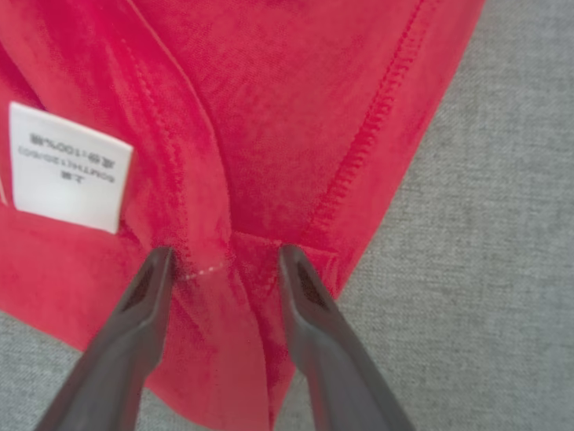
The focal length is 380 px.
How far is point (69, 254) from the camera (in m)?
0.116
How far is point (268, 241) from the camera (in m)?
0.113
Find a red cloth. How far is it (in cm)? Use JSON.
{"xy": [250, 50], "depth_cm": 11.2}
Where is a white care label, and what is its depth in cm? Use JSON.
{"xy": [68, 159], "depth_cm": 9.1}
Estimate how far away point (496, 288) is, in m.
0.104
